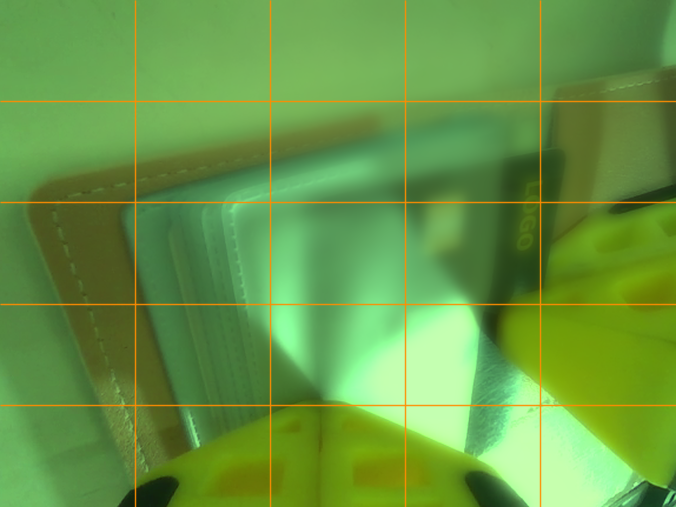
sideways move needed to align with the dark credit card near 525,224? 4.2 cm to the right, approximately.
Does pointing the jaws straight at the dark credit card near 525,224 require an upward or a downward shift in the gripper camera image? That's a move up.
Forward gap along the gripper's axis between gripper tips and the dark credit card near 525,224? 2.0 cm from the fingertips.
